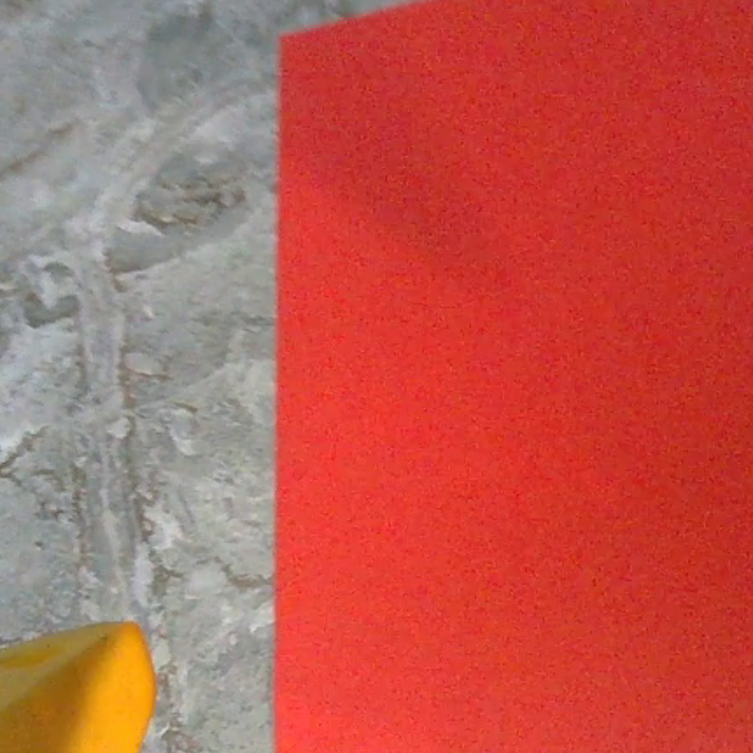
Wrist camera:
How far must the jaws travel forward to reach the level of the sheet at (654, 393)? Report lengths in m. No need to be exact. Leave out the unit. 0.04
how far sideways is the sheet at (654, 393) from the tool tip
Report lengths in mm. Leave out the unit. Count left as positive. -31
